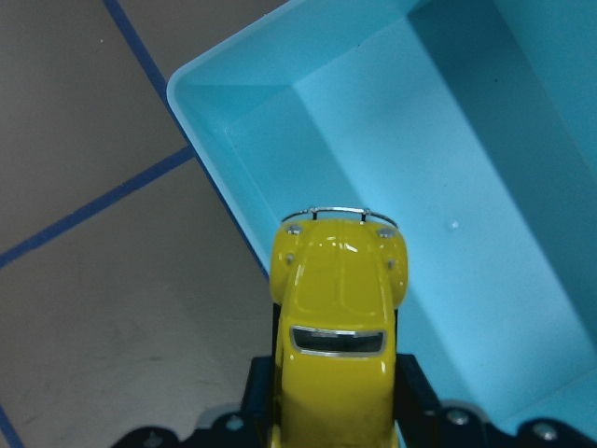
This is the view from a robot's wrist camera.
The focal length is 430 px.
The car near (336, 327) is at a depth of 0.135 m.
